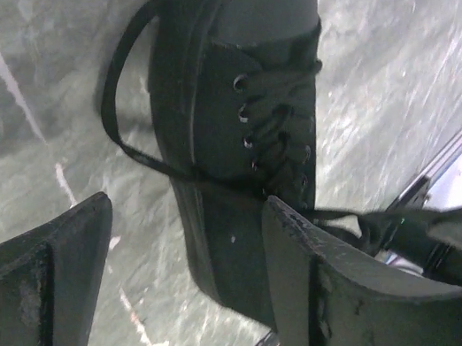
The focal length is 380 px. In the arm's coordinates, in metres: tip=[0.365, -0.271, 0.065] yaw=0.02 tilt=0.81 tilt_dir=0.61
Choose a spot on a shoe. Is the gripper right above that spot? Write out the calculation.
Shoe: at (243, 107)
Going straight down, the gripper lands at: (113, 148)
Offset right in the image ≈ 0.045 m
Offset up in the image ≈ 0.022 m
Image right, in the arm's axes = (cos(yaw), sin(yaw)) = (cos(0.02), sin(0.02)) = (1.000, 0.020)
Image up, in the arm's axes = (-sin(yaw), cos(yaw)) = (-0.020, 1.000)
Move = offset right × image right + offset up × image up = 0.045 × (1.000, 0.020) + 0.022 × (-0.020, 1.000) = (0.045, 0.023) m
Goal = tip + move = (0.365, -0.271) + (0.045, 0.023) = (0.410, -0.248) m
Distance to move = √(0.045² + 0.023²) = 0.051 m
Lined up (within 0.02 m)? 0.051 ≥ 0.02, so no
